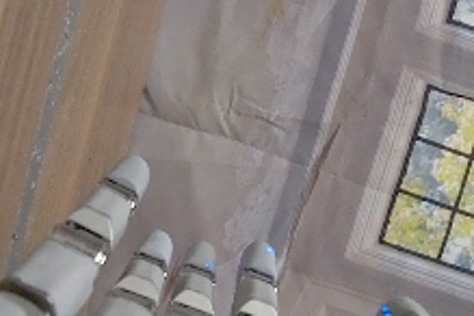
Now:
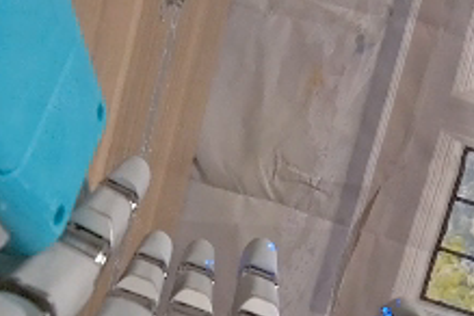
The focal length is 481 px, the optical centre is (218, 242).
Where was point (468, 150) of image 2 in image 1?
[430, 88]
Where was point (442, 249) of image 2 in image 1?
[402, 191]
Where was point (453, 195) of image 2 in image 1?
[414, 135]
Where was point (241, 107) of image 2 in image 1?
[196, 34]
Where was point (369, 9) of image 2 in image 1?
out of view
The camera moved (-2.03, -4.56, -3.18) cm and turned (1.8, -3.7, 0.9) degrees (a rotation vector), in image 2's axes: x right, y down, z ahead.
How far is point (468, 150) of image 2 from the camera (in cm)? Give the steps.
Same point in image 1: (430, 88)
Lens distortion: small, but non-square pixels can throw off triangulation
Estimated depth ≈ 54.1 cm
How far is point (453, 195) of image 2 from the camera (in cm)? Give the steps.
Same point in image 1: (414, 135)
Lens distortion: small, but non-square pixels can throw off triangulation
Estimated depth ≈ 54.3 cm
